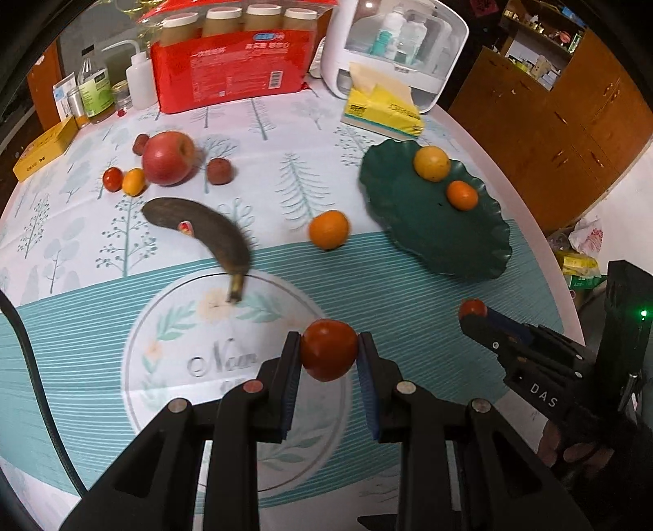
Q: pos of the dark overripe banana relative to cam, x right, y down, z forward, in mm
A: (-108, -39, 204)
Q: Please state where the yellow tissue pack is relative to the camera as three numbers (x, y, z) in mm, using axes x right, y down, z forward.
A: (92, -273, 334)
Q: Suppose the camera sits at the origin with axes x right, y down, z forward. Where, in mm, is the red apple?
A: (-170, -129, 211)
